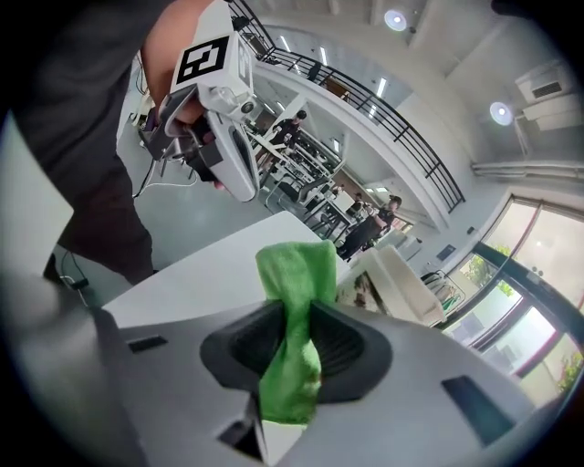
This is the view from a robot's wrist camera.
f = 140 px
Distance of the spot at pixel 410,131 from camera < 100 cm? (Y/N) N.
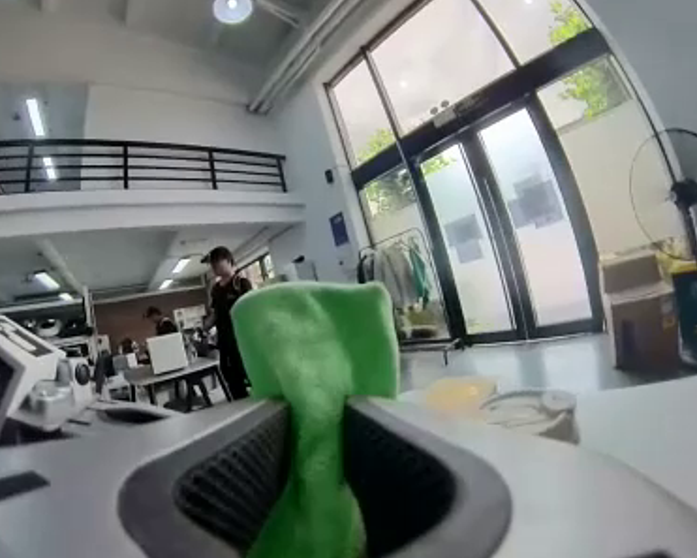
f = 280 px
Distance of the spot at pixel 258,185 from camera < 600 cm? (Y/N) Y.
